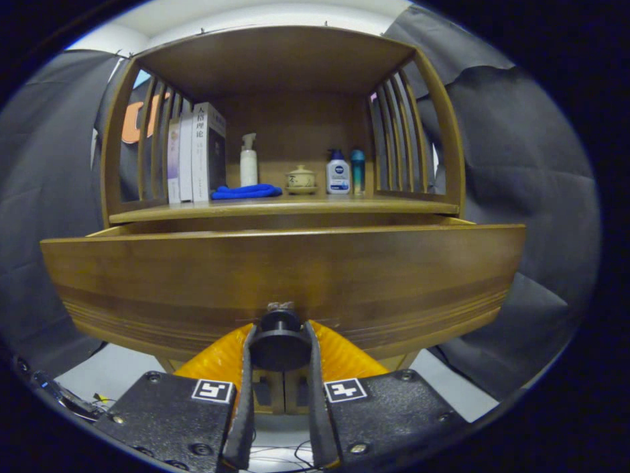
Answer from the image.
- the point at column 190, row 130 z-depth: 361 millimeters
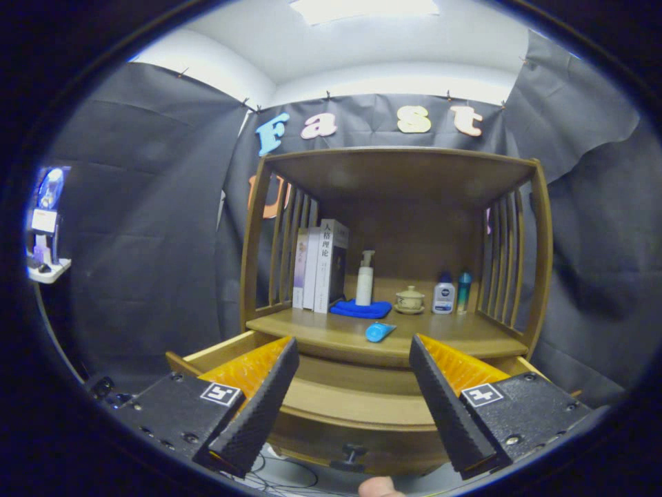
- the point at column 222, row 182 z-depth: 1188 millimeters
